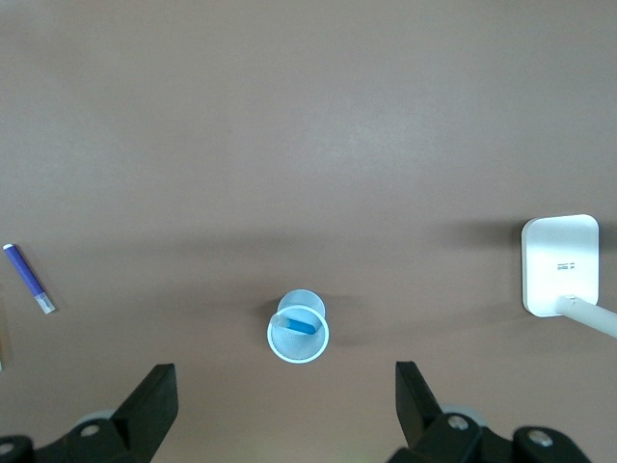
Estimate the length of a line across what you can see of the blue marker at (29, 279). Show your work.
Physical span ≈ 13.2 cm
Edges: (7, 244), (50, 311)
Apparent span = √((50 − 7)² + (311 − 244)²) = 80 px
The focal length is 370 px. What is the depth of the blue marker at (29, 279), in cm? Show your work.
Depth = focal length × physical span ÷ apparent span = 370 × 13.2 ÷ 80 = 61.0 cm
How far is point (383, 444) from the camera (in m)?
0.677
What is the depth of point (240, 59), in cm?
58.4
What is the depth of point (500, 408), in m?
0.666
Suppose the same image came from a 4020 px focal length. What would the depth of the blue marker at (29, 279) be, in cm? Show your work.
Depth = focal length × physical span ÷ apparent span = 4020 × 13.2 ÷ 80 = 663.3 cm
